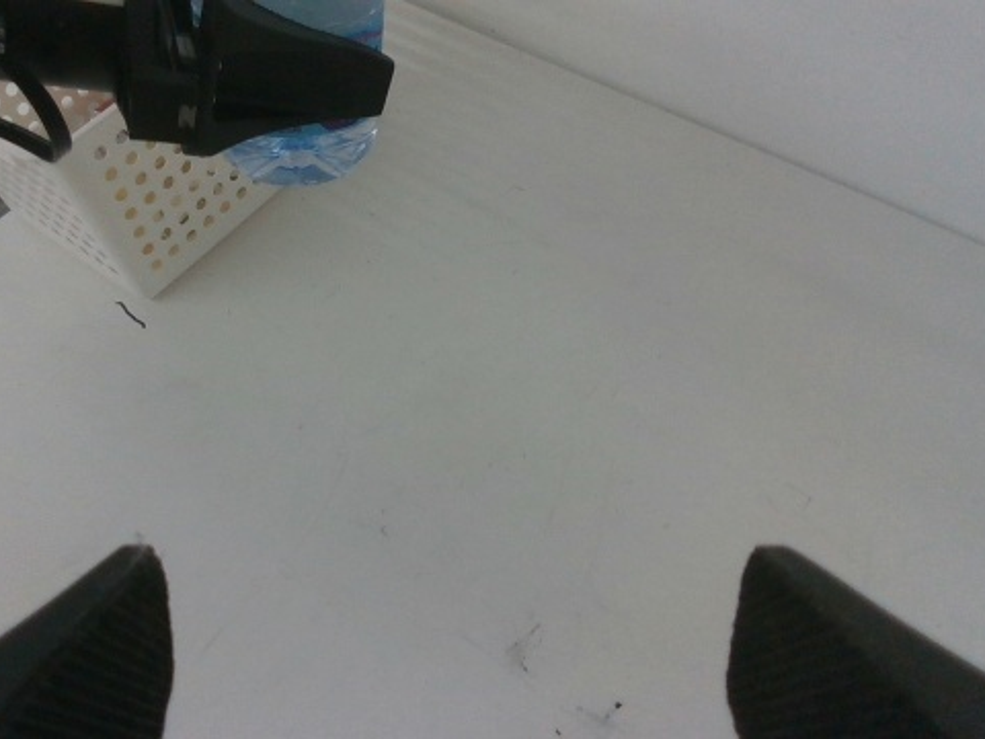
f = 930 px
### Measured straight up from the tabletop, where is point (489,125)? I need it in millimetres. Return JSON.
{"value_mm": 0}

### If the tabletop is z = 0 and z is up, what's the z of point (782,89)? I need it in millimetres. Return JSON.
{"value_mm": 48}

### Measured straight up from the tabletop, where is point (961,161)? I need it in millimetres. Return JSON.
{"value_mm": 45}

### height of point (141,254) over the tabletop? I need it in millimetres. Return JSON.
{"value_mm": 41}

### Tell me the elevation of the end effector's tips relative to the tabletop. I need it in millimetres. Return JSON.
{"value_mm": 329}

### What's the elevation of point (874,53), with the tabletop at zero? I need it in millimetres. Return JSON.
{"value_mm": 92}

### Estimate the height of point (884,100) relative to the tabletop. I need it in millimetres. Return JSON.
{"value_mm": 66}

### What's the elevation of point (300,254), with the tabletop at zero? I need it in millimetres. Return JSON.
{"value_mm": 0}

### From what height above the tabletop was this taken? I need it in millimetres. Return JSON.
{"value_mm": 445}

